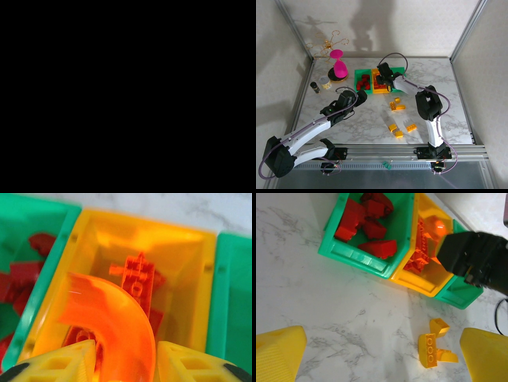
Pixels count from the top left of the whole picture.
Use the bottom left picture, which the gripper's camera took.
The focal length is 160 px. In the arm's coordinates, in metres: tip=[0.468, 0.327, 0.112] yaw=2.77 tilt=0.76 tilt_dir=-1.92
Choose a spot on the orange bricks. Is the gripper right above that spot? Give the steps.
Orange bricks: pixel (136, 275)
Going straight down, the gripper lands at: (127, 347)
Offset right in the picture ≈ 0.008 m
Offset up in the picture ≈ 0.067 m
Picture right, in the arm's axes = (cos(yaw), sin(yaw)) = (cos(2.77), sin(2.77)) = (-0.932, 0.363)
Picture up, in the arm's axes = (-sin(yaw), cos(yaw)) = (-0.363, -0.932)
Move = offset right * picture right + offset up * picture up = 0.008 * (-0.932, 0.363) + 0.067 * (-0.363, -0.932) = (-0.032, -0.060) m
Target = tip + move = (0.468, 0.327) + (-0.032, -0.060) = (0.436, 0.267) m
Length of the move = sqrt((-0.032)^2 + (-0.060)^2) = 0.068 m
Lined up (within 0.02 m)? 0.068 >= 0.02, so no
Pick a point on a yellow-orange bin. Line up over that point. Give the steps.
Yellow-orange bin: pixel (145, 226)
Going straight down, the gripper lands at: (127, 347)
Offset right in the picture ≈ 0.015 m
Offset up in the picture ≈ 0.097 m
Picture right, in the arm's axes = (cos(yaw), sin(yaw)) = (cos(2.77), sin(2.77)) = (-0.932, 0.363)
Picture up, in the arm's axes = (-sin(yaw), cos(yaw)) = (-0.363, -0.932)
Move = offset right * picture right + offset up * picture up = 0.015 * (-0.932, 0.363) + 0.097 * (-0.363, -0.932) = (-0.049, -0.085) m
Target = tip + move = (0.468, 0.327) + (-0.049, -0.085) = (0.419, 0.242) m
Length of the move = sqrt((-0.049)^2 + (-0.085)^2) = 0.098 m
Lined up to begin with (within 0.02 m)? 0.098 >= 0.02, so no
